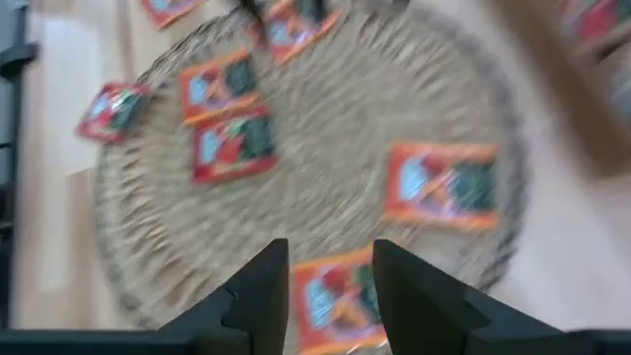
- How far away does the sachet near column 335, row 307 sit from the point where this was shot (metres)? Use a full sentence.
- The distance from the camera to the sachet near column 335, row 307 is 0.257 m.
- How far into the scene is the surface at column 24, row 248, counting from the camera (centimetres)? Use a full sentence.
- From the lens, the surface at column 24, row 248 is about 32.8 cm away.
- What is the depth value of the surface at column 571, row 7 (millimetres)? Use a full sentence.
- The range from the camera to the surface at column 571, row 7 is 296 mm.
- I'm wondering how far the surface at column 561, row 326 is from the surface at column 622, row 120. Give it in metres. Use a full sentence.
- The estimated distance from the surface at column 561, row 326 to the surface at column 622, row 120 is 0.136 m.
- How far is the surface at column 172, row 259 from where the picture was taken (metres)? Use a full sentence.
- From the viewpoint of this photo, the surface at column 172, row 259 is 0.297 m away.
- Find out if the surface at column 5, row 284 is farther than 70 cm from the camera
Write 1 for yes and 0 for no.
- 0
